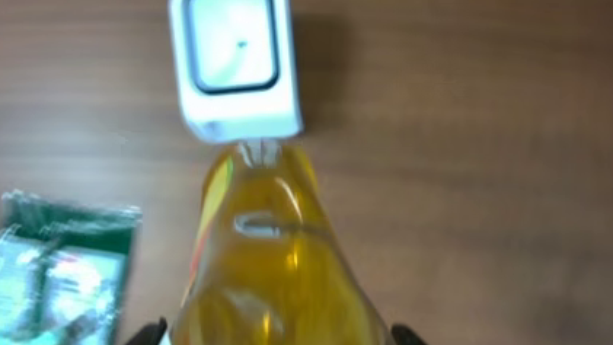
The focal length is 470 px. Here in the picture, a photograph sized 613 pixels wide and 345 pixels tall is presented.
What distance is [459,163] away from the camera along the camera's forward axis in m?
0.403

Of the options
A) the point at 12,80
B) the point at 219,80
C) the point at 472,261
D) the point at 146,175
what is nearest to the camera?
the point at 219,80

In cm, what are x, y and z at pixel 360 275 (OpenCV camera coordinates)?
(4.4, 8.6, 39.5)

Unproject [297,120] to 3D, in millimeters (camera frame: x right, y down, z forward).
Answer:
(-8, -42, 381)

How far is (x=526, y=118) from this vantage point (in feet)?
1.324

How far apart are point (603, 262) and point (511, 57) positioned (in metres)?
0.181

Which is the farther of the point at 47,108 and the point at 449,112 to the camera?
the point at 47,108

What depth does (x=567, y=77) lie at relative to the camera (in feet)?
1.331

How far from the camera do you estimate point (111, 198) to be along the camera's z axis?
1.398 feet

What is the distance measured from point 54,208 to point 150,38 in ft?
0.611

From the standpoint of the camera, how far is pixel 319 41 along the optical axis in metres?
0.432

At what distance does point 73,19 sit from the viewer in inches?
18.15

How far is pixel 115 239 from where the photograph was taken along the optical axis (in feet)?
1.372

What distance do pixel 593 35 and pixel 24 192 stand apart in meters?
0.530

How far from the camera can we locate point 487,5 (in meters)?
0.423

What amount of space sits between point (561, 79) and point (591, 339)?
209 millimetres

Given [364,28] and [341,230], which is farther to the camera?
[364,28]

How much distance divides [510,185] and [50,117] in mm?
425

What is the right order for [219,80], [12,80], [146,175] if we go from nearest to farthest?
[219,80] < [146,175] < [12,80]

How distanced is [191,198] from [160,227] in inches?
1.50

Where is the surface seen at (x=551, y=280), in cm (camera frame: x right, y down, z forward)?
(19.1, 8.5, 38.1)

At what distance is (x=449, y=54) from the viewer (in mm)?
419

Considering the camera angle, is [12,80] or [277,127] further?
[12,80]
